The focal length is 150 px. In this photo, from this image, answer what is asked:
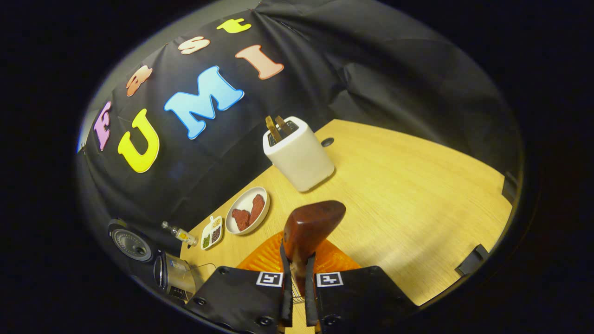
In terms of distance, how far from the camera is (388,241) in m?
0.177

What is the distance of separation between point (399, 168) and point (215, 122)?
775mm

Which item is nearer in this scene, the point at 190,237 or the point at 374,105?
the point at 190,237

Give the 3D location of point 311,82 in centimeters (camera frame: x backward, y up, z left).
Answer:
(-70.5, 57.1, -8.2)

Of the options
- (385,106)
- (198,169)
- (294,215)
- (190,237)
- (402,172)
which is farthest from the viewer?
(198,169)

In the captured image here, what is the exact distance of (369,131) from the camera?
447 mm

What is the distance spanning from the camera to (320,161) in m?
0.332

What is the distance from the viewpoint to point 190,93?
51.1 centimetres

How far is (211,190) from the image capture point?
2.333 ft

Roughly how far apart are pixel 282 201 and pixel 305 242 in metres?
0.347

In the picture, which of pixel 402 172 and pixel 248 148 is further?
pixel 248 148

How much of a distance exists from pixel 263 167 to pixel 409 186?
69.4 centimetres

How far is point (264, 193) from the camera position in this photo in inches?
18.77

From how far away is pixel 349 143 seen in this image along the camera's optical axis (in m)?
0.458

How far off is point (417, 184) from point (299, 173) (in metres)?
0.262

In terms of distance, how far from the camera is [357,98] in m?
0.677

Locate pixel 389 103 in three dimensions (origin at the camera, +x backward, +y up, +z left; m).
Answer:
(-0.542, 0.368, -0.447)

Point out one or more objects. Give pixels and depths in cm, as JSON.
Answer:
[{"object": "little bottle", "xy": [180, 234], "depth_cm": 44.9}, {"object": "small divided dish", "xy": [212, 233], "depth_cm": 47.8}, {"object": "wooden table", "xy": [417, 186], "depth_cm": 21.3}, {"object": "plate", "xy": [247, 209], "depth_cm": 47.5}, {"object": "chopstick holder", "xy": [311, 226], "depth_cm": 7.2}]
